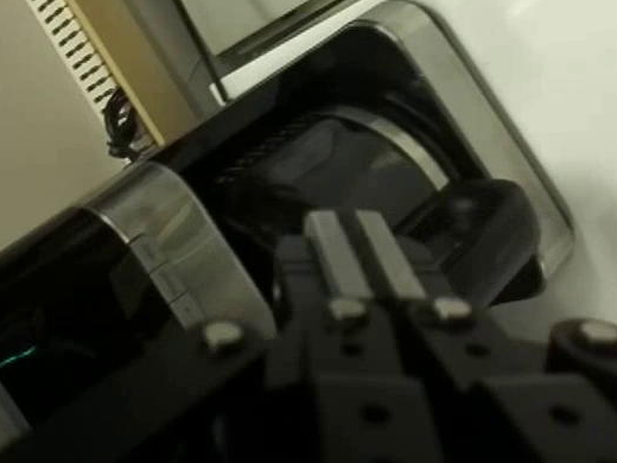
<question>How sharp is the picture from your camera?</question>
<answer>Rather blurry and grainy.</answer>
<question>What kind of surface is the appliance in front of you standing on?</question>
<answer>It is standing on a plain, pale, whitish surface.</answer>
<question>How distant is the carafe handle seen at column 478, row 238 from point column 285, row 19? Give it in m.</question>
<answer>0.428 m</answer>
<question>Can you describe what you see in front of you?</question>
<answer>A black and silver coffee maker appears tilted in the view, with a dark glass carafe sitting in it and the carafe's black handle sticking out. My dark gripper reaches in from the bottom of the view towards the carafe. Behind the machine are a pale surface, a tan strip and a white slotted strip with a dark bundle of cable beside it.</answer>
